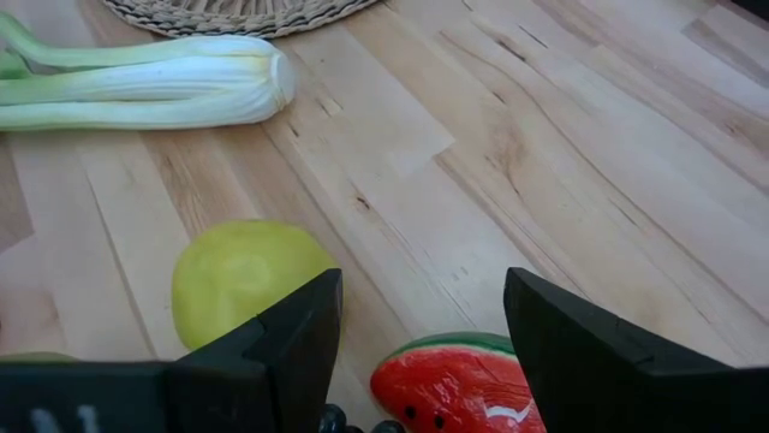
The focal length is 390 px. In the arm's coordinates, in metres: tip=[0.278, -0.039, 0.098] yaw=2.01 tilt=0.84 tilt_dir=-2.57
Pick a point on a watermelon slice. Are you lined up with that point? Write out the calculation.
Watermelon slice: at (463, 385)
Where the gripper would land if lowered straight down: (440, 335)
Gap right in the image ≈ 0.009 m
Gap up in the image ≈ -0.021 m
Image right, in the arm's axes = (cos(yaw), sin(yaw)) = (cos(2.01), sin(2.01)) = (-0.425, 0.905)
Image up, in the arm's axes = (-sin(yaw), cos(yaw)) = (-0.905, -0.425)
Move = gap right × image right + gap up × image up = 0.009 × (-0.425, 0.905) + (-0.021) × (-0.905, -0.425) = (0.015, 0.017) m
New position = tip + move = (0.278, -0.039) + (0.015, 0.017) = (0.293, -0.022) m
Length of the move = √(0.015² + 0.017²) = 0.023 m
Lined up (within 0.02 m)? 0.023 ≥ 0.02, so no
